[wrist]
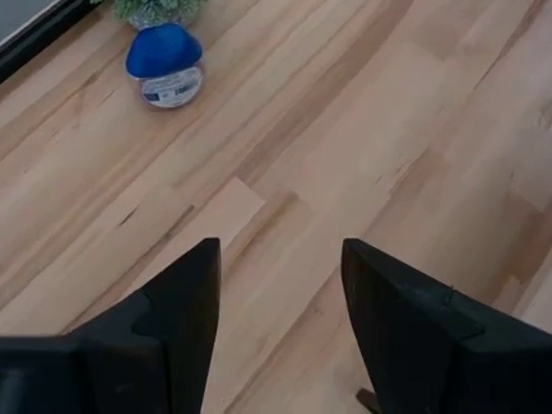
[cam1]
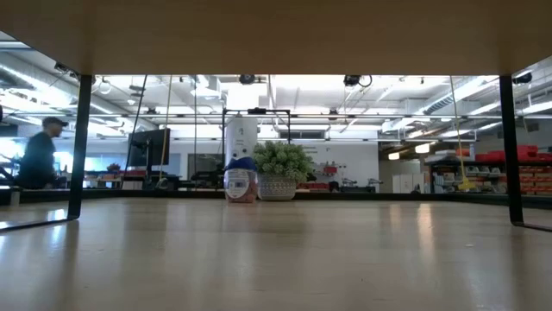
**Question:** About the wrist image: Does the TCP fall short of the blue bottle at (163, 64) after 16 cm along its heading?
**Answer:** Yes

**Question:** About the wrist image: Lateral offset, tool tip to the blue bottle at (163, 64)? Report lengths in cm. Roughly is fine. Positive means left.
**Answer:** +8

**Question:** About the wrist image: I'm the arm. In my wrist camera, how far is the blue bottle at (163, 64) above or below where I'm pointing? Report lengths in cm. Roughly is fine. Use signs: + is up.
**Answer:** +3

